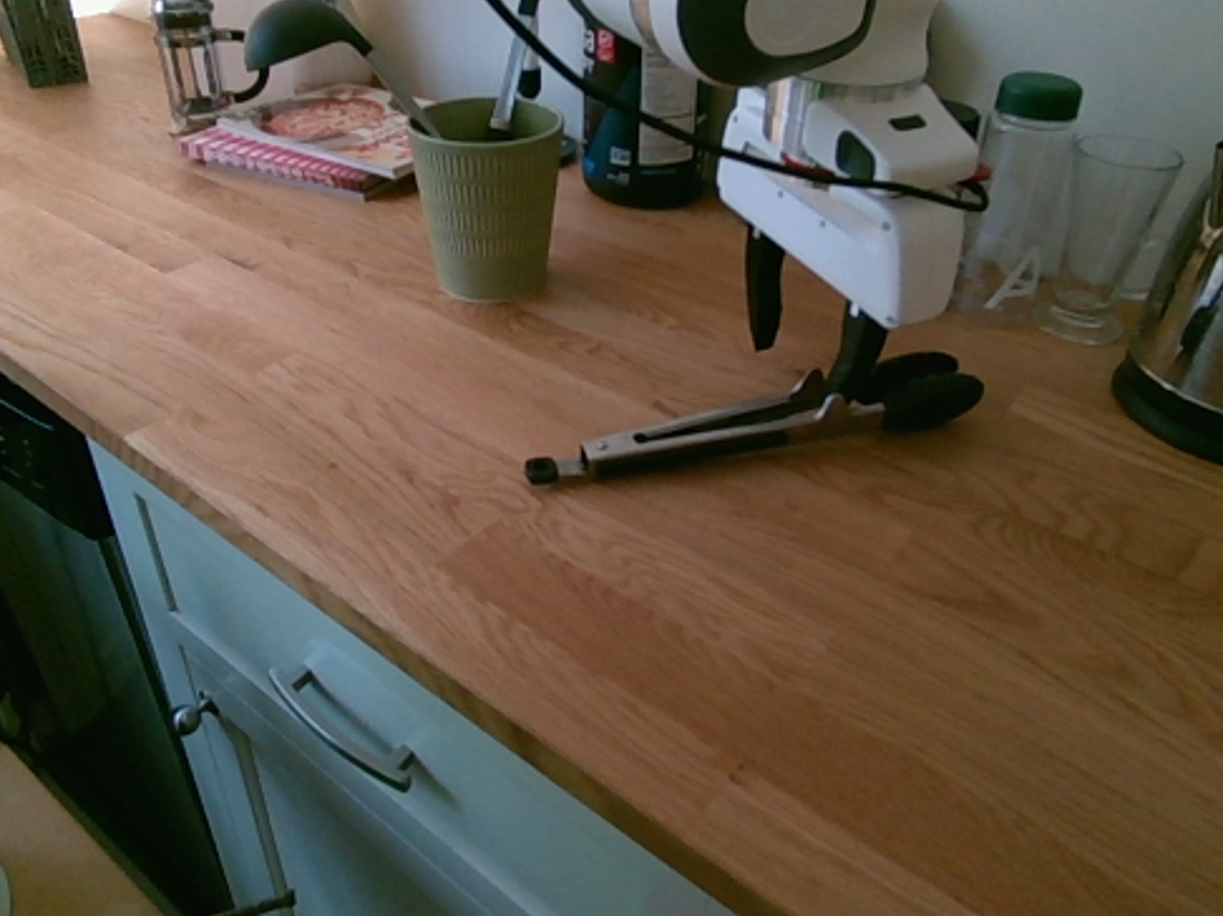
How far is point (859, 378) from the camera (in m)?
0.626
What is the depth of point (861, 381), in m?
0.629
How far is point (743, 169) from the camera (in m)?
0.658
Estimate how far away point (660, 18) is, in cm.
48.0
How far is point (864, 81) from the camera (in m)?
0.526
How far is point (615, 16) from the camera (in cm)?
52.6
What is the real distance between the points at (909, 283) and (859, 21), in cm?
13.9
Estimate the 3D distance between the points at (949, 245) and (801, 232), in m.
0.102
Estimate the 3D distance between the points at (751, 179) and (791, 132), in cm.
9.5
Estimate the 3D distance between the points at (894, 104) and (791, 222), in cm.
10.6
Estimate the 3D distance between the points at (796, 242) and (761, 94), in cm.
10.5
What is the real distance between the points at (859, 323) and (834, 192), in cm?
7.9
